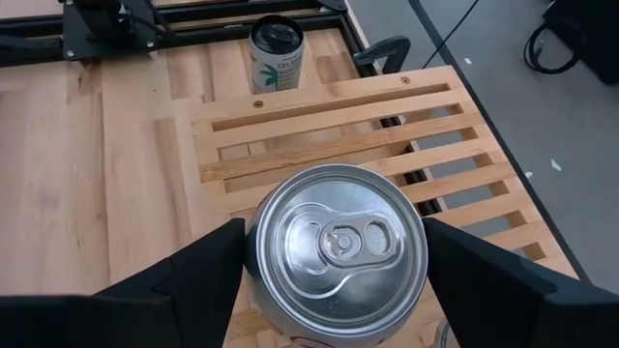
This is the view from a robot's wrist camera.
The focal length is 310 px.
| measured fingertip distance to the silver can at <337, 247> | 14mm |
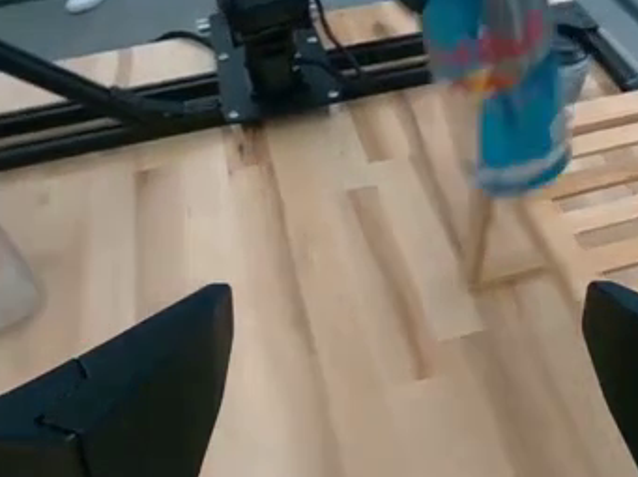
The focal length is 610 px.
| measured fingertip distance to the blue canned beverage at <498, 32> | 146mm |
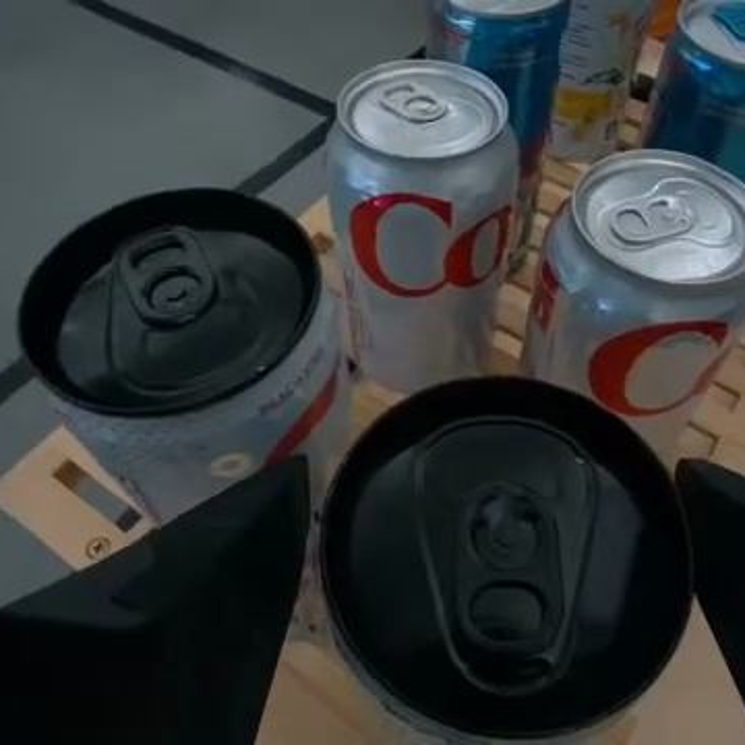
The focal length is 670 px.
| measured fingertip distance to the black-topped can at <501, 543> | 14mm |
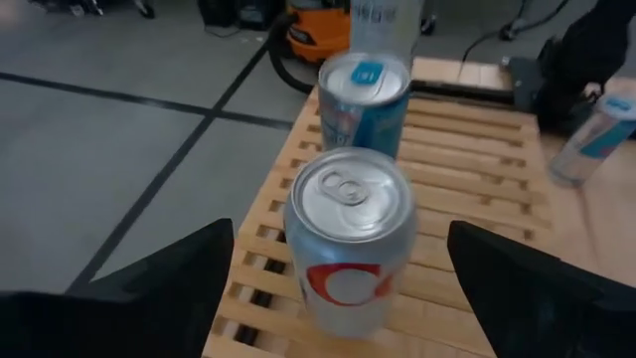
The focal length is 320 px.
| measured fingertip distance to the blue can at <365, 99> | 86mm |
